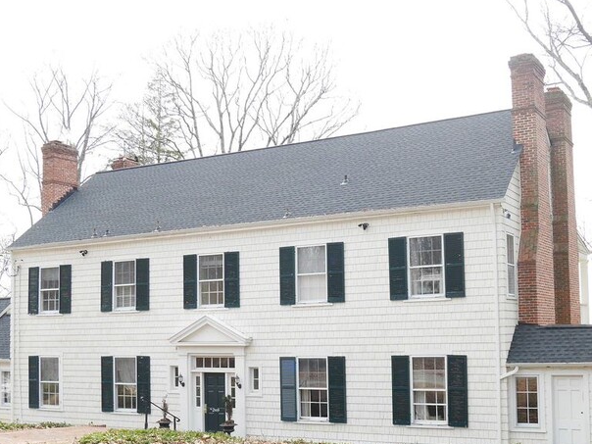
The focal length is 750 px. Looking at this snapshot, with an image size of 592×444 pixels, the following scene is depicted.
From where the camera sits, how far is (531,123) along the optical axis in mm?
19293

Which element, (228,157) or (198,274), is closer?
(198,274)

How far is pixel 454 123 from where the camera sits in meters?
21.9

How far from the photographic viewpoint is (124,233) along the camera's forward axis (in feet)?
76.4

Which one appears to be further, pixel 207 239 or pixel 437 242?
pixel 207 239

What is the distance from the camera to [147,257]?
2278 cm

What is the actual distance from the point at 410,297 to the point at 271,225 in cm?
445

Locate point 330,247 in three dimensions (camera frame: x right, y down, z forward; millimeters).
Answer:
(911, 673, 19660)

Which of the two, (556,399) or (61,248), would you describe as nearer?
(556,399)

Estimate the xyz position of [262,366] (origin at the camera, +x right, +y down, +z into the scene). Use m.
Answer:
(-0.92, 3.90, 20.27)

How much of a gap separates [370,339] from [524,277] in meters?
4.15

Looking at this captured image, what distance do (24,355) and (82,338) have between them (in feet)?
9.20

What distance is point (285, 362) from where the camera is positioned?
780 inches

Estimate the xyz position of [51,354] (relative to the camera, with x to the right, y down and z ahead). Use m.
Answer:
(-7.79, 4.25, 24.36)

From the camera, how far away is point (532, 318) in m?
18.2

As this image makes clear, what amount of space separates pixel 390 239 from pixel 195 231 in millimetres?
6023

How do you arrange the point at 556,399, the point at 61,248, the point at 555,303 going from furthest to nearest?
1. the point at 61,248
2. the point at 555,303
3. the point at 556,399

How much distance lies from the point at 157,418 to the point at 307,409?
4947 millimetres

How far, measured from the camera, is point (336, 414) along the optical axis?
62.0 feet

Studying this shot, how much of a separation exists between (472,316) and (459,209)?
8.44 ft

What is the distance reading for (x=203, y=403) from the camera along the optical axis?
837 inches

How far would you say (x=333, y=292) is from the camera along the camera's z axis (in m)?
19.4

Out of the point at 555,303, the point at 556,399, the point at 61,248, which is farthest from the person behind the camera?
the point at 61,248
